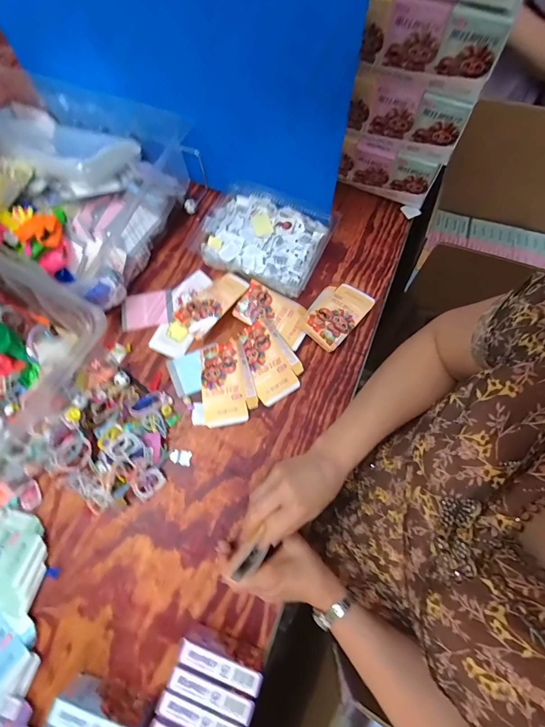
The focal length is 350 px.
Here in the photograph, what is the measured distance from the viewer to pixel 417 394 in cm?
40.6

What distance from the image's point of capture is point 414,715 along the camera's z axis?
0.334 metres

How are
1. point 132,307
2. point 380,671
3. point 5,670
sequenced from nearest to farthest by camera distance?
point 380,671 < point 5,670 < point 132,307

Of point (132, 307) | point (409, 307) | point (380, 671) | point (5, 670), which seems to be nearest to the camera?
point (380, 671)

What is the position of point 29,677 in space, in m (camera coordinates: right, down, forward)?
(-0.299, 0.387, 0.437)

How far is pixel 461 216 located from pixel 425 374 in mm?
759

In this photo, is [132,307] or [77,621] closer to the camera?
[77,621]

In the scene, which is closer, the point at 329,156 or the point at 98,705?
the point at 98,705

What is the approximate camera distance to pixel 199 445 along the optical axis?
1.725 ft

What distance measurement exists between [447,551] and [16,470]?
54.5 centimetres

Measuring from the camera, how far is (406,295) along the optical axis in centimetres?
74.1

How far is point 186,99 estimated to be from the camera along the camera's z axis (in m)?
0.599

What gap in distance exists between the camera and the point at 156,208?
607 mm

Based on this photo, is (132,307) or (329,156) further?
(132,307)

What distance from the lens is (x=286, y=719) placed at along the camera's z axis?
2.429 feet

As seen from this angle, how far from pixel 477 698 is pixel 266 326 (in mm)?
437

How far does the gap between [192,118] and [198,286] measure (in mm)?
298

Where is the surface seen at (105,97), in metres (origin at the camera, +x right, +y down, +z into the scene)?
(-0.291, -0.464, 0.614)

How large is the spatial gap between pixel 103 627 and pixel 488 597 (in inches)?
18.36

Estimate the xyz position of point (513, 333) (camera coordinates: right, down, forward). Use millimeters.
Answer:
(186, -24, 274)

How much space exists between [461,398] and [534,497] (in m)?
0.094

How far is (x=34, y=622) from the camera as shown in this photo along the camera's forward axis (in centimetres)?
45.5

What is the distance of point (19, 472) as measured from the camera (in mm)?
499
